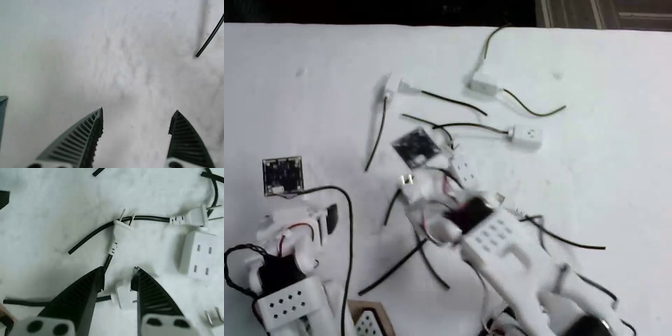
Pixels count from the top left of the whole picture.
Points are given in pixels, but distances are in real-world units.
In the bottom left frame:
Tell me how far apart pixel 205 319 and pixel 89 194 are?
0.203 metres

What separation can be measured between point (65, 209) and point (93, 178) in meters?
0.052

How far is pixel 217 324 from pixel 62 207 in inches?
8.99

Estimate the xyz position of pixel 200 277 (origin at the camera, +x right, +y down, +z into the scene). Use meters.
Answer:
(0.096, 0.029, 0.171)

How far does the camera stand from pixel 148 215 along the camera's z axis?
0.194 metres

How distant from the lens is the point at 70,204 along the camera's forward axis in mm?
201

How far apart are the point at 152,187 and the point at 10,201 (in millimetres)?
182

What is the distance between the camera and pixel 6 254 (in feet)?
0.652

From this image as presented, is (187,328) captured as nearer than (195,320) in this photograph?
Yes

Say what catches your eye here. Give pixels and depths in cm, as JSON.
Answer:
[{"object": "small white plug", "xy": [124, 296], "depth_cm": 18.6}, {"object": "white outlet socket", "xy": [199, 252], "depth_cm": 17.1}, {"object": "two-prong plug", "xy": [122, 225], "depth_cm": 19.0}]

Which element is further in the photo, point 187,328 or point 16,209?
point 16,209

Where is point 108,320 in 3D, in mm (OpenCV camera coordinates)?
(-2, 84, 189)

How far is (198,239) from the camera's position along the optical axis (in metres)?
0.172

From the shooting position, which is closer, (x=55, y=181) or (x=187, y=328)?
(x=187, y=328)

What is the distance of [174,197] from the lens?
19.5cm

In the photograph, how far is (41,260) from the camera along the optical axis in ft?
0.646

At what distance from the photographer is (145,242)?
0.192 meters

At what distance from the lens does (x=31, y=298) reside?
195 millimetres
